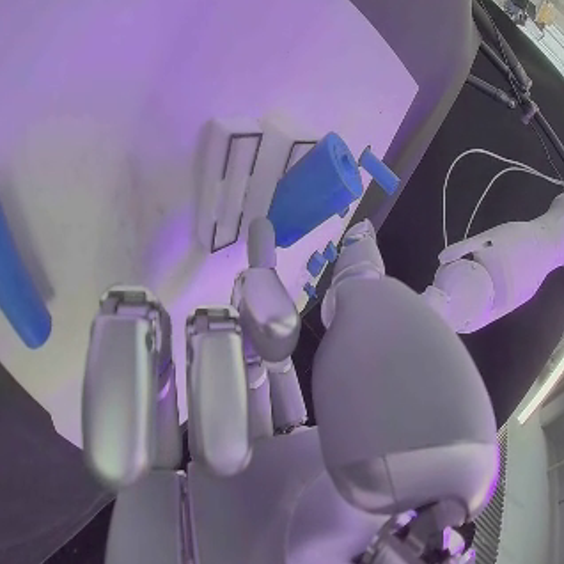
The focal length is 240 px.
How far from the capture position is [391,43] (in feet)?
0.454

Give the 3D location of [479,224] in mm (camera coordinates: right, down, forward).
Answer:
(590, -146, 553)

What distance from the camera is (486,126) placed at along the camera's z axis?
17.47 inches

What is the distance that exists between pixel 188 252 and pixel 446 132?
0.714 meters

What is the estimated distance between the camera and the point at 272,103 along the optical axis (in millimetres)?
107

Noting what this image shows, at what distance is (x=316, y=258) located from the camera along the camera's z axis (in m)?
0.284

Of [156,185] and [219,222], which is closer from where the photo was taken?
[156,185]

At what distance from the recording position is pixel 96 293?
0.300ft

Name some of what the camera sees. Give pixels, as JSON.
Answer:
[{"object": "block", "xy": [316, 187]}]

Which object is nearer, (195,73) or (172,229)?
(195,73)

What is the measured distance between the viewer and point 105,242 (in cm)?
8.3

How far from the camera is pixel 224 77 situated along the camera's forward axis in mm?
81

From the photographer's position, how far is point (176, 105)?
0.075 metres

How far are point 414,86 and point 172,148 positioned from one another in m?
0.275

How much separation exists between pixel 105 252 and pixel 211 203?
2.00 inches

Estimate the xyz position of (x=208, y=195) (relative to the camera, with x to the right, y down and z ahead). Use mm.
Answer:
(-35, -32, 108)

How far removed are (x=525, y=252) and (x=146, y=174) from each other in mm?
410
